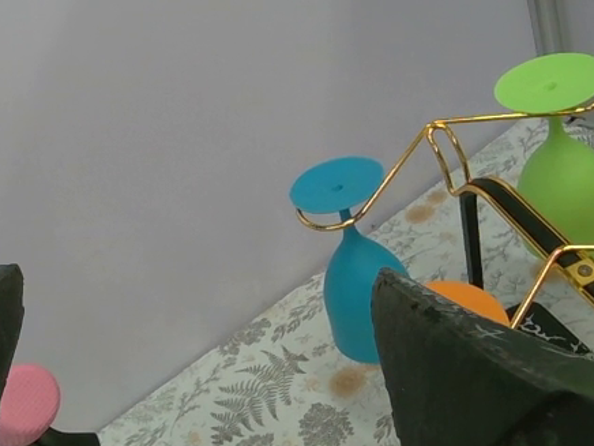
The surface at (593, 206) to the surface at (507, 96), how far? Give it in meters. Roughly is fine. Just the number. 0.12
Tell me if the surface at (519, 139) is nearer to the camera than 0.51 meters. nope
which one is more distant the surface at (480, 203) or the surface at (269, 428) surface at (480, 203)
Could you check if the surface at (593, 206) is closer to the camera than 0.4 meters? nope
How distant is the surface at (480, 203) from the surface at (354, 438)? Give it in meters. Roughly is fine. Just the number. 0.37
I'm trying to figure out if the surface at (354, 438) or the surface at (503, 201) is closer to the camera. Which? surface at (503, 201)
